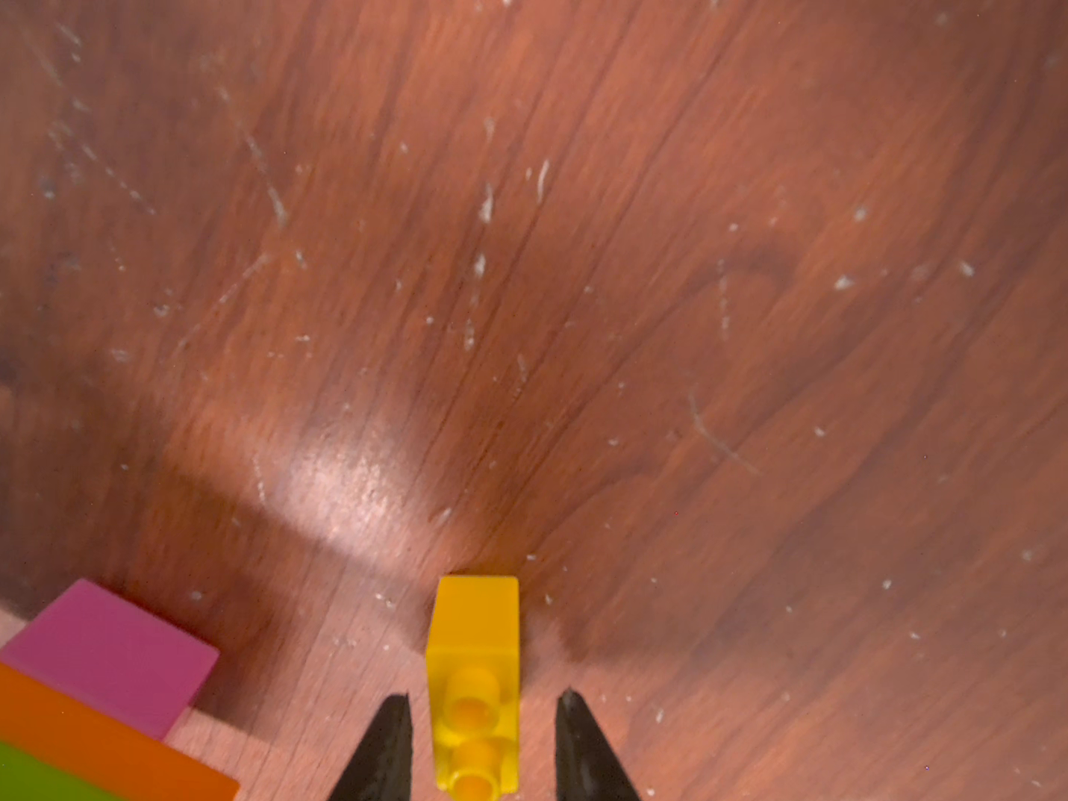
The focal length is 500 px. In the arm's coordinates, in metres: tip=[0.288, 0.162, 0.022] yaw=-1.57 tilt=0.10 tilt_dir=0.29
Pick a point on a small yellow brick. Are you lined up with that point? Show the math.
Small yellow brick: pixel (475, 643)
Spot straight below the gripper: (490, 725)
Error right in the image: about -0.002 m
Error up in the image: about 0.021 m
Image right, in the arm's axes = (cos(yaw), sin(yaw)) = (cos(-1.57), sin(-1.57)) = (0.001, -1.000)
Image up, in the arm's axes = (-sin(yaw), cos(yaw)) = (1.000, 0.001)
Move = error right * image right + error up * image up = -0.002 * (0.001, -1.000) + 0.021 * (1.000, 0.001) = (0.021, 0.002) m
Goal = tip + move = (0.288, 0.162) + (0.021, 0.002) = (0.309, 0.164) m
Distance to move = sqrt(0.021^2 + 0.002^2) = 0.021 m
Lined up (within 0.02 m)? 0.021 >= 0.02, so no
